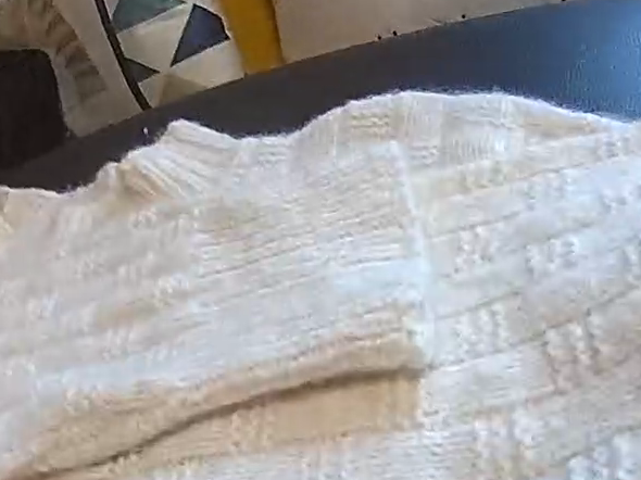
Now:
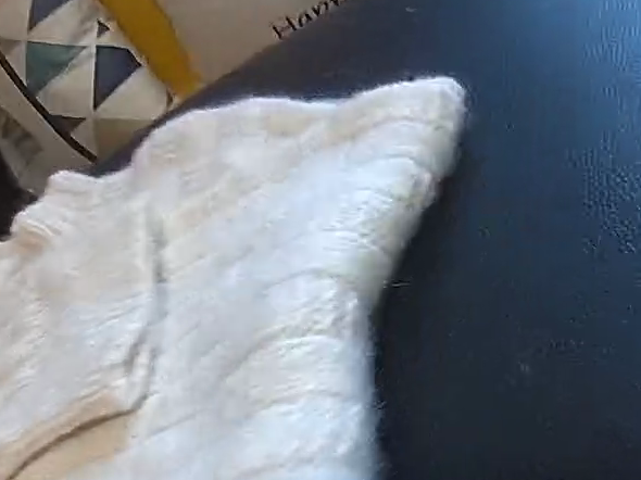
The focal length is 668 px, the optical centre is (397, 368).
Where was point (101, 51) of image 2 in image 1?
[196, 11]
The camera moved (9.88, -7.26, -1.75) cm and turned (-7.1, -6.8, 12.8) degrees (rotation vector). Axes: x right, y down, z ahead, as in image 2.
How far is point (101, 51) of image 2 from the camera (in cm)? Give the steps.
In image 1: (196, 11)
Lens distortion: too large to triangulate
Estimated depth ≈ 68.5 cm
